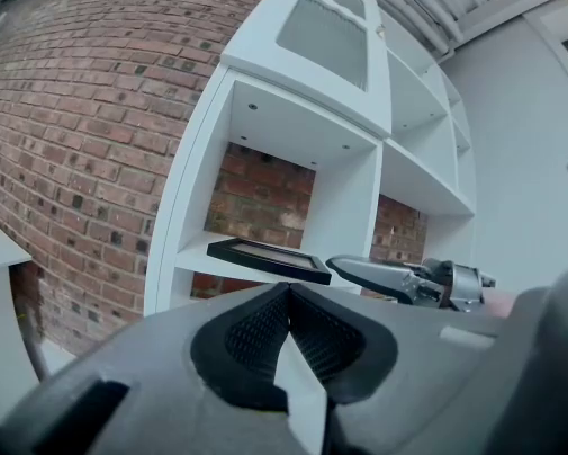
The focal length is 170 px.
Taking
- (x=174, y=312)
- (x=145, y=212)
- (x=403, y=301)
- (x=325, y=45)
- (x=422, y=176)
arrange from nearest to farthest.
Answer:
(x=174, y=312), (x=403, y=301), (x=325, y=45), (x=422, y=176), (x=145, y=212)

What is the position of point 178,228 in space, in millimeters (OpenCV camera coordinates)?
(-116, 3, 171)

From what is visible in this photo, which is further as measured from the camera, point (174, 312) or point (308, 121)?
point (308, 121)

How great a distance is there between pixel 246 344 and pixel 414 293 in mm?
147

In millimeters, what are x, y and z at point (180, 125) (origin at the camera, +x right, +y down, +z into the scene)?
(-311, -291, 402)

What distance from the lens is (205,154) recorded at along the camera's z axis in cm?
18.0

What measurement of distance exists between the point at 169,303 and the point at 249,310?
161mm

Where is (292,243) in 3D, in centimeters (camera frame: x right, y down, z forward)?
(2.9, 5.4, 55.3)

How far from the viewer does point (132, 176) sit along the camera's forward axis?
0.38 metres

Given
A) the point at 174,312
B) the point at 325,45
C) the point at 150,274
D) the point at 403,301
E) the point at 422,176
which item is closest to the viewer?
the point at 174,312

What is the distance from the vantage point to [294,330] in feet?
0.35

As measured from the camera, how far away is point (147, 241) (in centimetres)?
41.3

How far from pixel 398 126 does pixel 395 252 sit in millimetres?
583

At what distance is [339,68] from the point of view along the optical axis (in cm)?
21.7

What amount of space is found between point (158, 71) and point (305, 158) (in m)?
0.58

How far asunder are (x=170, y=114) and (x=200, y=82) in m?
0.15

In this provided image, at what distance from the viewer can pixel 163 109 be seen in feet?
1.23

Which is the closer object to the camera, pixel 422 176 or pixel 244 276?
pixel 244 276

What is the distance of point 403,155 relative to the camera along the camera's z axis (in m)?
0.29

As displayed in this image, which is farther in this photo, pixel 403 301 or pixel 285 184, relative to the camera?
pixel 285 184

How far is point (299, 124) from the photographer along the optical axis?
0.829ft

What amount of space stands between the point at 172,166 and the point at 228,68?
15.3cm

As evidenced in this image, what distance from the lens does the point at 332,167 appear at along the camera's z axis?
15.26 inches
